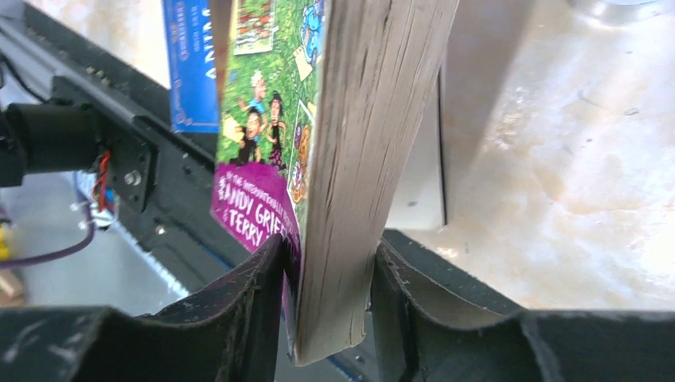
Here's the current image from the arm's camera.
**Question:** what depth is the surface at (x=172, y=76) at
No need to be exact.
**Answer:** 10 in

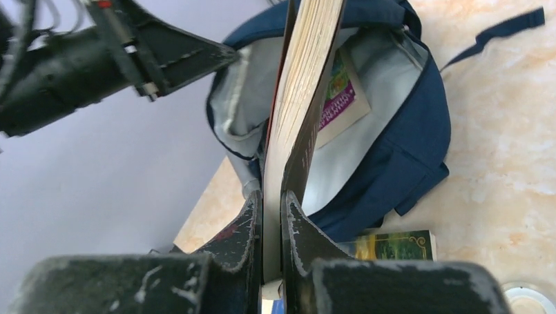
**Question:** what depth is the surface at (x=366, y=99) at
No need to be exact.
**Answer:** 17 in

